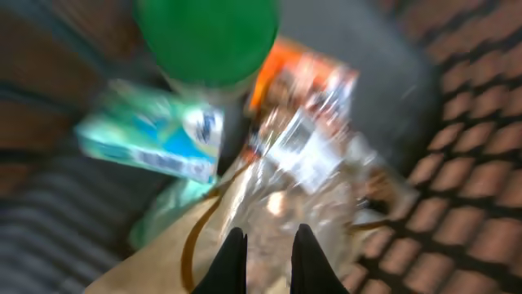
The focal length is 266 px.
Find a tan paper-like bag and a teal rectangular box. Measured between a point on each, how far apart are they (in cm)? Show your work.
Tan paper-like bag: at (163, 261), depth: about 15.3 cm
Teal rectangular box: at (151, 134), depth: about 16.1 cm
Offset in the image plane: about 7.5 cm
Depth offset = 16.1 - 15.3 = 0.8 cm
Distance = sqrt(offset in the image plane^2 + depth offset^2) = sqrt(7.5^2 + 0.8^2) = 7.5 cm
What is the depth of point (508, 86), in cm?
18.9
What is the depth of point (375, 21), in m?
0.230
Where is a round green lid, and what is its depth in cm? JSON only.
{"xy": [207, 37], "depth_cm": 12.9}
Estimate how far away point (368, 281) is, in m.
0.194
